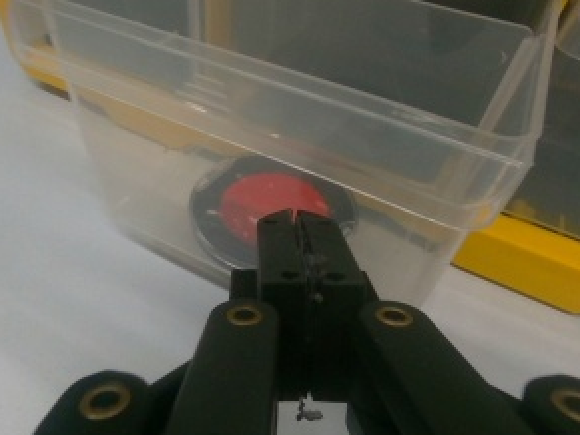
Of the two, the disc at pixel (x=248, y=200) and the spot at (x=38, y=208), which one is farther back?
the spot at (x=38, y=208)
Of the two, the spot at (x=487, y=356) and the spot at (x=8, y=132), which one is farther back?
the spot at (x=8, y=132)
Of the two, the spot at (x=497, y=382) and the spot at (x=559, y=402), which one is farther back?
the spot at (x=497, y=382)
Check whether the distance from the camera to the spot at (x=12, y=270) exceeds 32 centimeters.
nope
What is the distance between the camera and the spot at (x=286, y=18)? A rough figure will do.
17 centimeters
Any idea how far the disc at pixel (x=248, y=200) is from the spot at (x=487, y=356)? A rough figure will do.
11 centimeters
